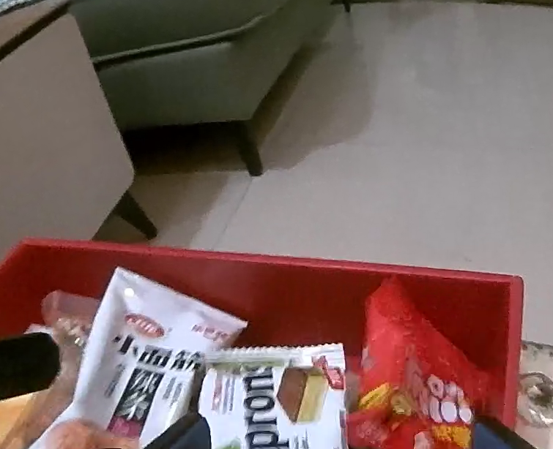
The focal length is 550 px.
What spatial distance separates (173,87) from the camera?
795mm

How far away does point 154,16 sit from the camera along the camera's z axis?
2.341 ft

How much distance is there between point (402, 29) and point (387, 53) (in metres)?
0.18

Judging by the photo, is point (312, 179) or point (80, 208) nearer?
point (80, 208)

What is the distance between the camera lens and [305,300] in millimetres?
254

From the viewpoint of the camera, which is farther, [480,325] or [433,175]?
[433,175]

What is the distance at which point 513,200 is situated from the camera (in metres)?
0.76

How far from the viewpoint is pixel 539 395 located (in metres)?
0.24

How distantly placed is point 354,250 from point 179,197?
334mm

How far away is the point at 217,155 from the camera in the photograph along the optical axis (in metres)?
1.00

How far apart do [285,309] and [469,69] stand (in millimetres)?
1021

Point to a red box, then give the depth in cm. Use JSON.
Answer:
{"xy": [273, 264], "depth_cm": 24.8}

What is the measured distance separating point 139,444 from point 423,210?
64.5 centimetres

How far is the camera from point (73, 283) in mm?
311

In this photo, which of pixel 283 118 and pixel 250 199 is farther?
pixel 283 118

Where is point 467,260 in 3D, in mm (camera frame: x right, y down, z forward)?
(249, 44, 684)

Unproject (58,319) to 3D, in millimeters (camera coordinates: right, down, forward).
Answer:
(-114, 45, 264)

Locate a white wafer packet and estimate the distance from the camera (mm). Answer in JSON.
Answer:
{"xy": [273, 436], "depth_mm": 183}

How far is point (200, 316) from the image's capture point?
27.1cm
